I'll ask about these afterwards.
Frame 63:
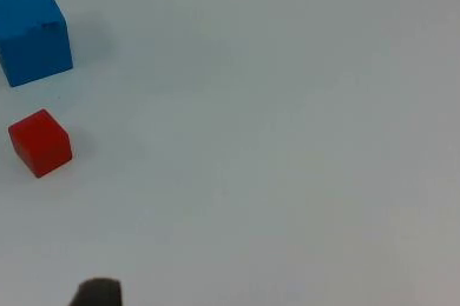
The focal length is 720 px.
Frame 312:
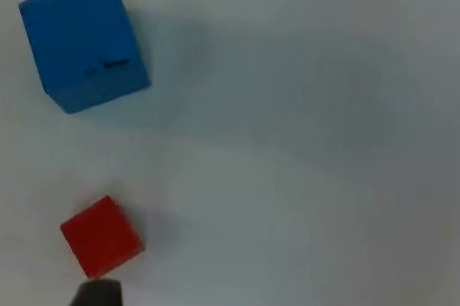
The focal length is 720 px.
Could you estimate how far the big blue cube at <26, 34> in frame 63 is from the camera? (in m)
0.498 m
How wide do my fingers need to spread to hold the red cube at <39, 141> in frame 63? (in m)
0.035 m
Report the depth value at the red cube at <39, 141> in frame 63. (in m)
0.464 m
